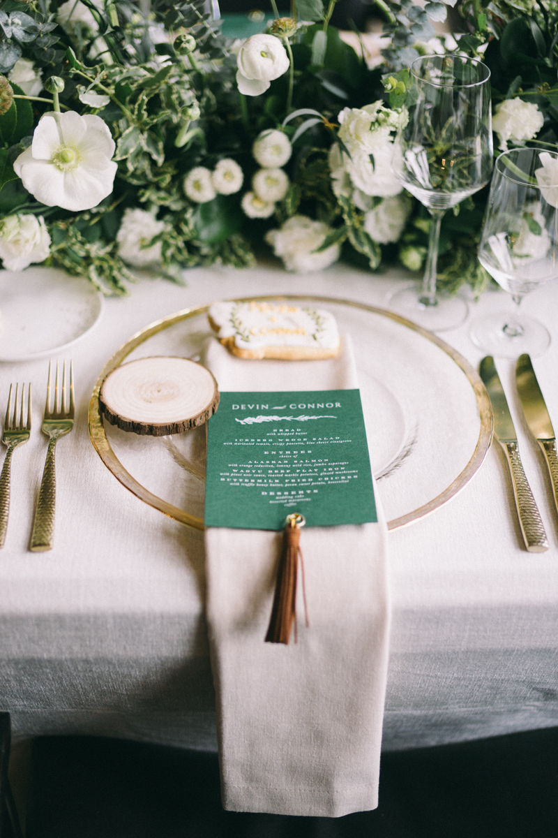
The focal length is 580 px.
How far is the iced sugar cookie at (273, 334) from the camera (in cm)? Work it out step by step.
Edges: (211, 328), (337, 328)
True span: about 16.9 cm
Apparent span = 337 - 211 = 126 px
Distance = focal length * true span / apparent span = 580 * 16.9 / 126 = 77.8 cm
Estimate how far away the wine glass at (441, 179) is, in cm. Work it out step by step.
Edges: (443, 54), (437, 330)
True span: about 34.1 cm
Apparent span = sqrt((443 - 437)^2 + (330 - 54)^2) = 276 px
Distance = focal length * true span / apparent span = 580 * 34.1 / 276 = 71.7 cm
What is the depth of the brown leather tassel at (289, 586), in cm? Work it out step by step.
Edges: (302, 515), (280, 643)
True span: about 11.3 cm
Apparent span = sqrt((302 - 280)^2 + (643 - 515)^2) = 130 px
Distance = focal length * true span / apparent span = 580 * 11.3 / 130 = 50.4 cm
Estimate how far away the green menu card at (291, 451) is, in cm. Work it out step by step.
Edges: (207, 460), (369, 460)
True span: about 17.4 cm
Apparent span = 369 - 207 = 162 px
Distance = focal length * true span / apparent span = 580 * 17.4 / 162 = 62.3 cm
